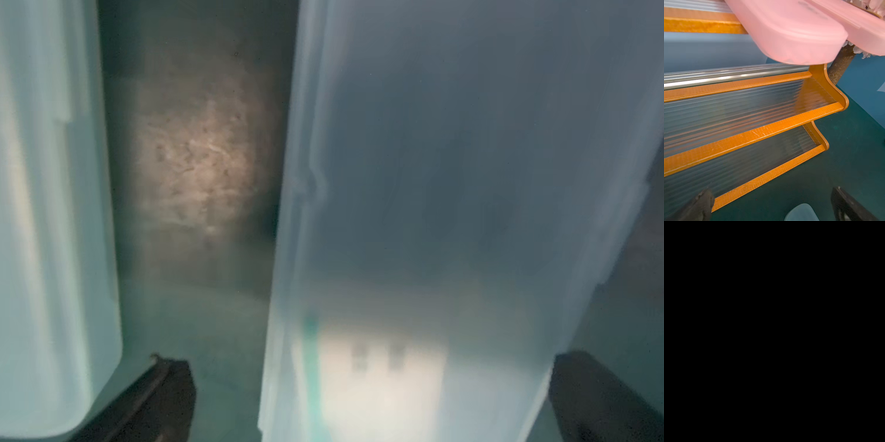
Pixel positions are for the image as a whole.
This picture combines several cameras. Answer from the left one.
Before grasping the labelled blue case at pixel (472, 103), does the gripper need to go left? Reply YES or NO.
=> NO
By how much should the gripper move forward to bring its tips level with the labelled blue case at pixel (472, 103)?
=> 27 millimeters
